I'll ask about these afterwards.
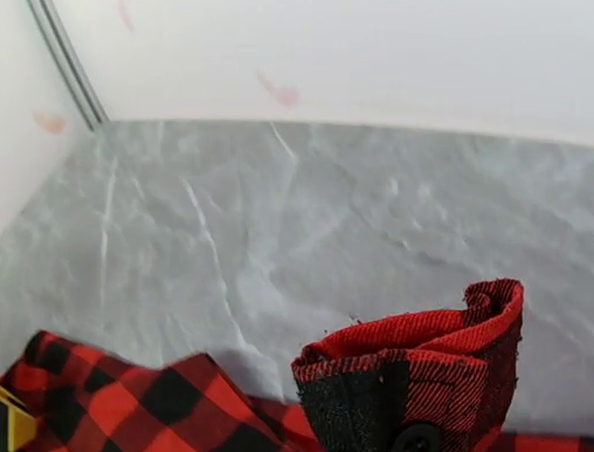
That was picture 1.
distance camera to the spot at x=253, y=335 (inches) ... 15.3
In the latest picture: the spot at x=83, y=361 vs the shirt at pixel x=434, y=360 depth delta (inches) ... 12.2
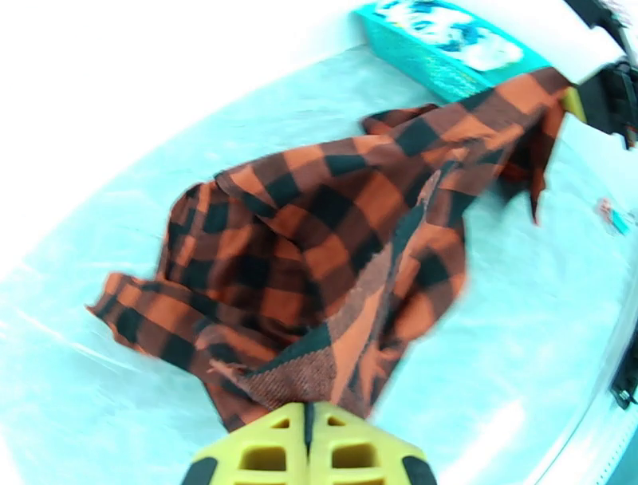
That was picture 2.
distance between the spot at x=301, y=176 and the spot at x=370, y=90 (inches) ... 12.5
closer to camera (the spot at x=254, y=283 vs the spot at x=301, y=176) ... spot at x=301, y=176
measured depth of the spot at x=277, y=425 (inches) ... 3.0
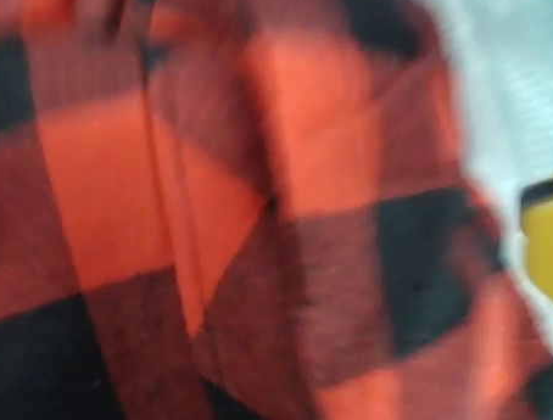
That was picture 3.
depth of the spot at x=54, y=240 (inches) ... 4.6
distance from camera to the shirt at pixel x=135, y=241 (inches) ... 4.9
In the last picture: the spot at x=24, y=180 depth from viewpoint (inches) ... 4.7
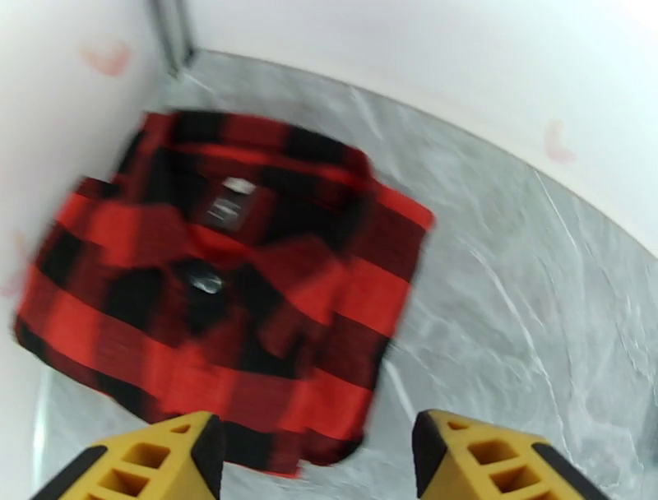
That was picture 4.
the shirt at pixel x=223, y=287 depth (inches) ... 7.0
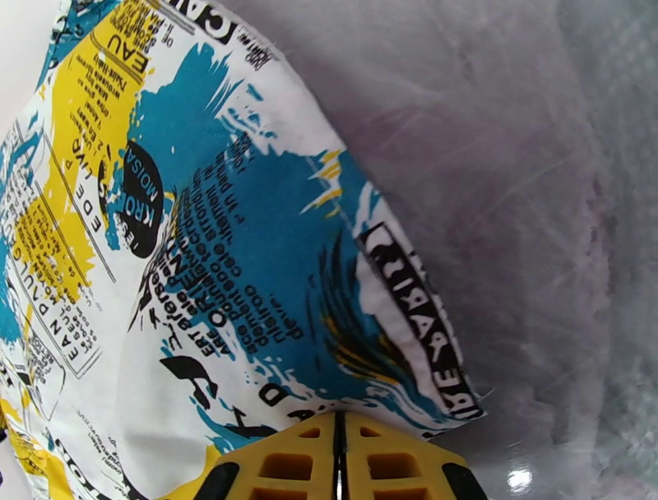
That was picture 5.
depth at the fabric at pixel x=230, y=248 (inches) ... 3.4
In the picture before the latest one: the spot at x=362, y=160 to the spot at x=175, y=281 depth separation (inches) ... 1.0
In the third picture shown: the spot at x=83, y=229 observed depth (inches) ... 4.7
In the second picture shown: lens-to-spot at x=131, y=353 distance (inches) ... 13.3
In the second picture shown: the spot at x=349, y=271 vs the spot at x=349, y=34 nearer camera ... spot at x=349, y=271
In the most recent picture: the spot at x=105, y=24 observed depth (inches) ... 3.9
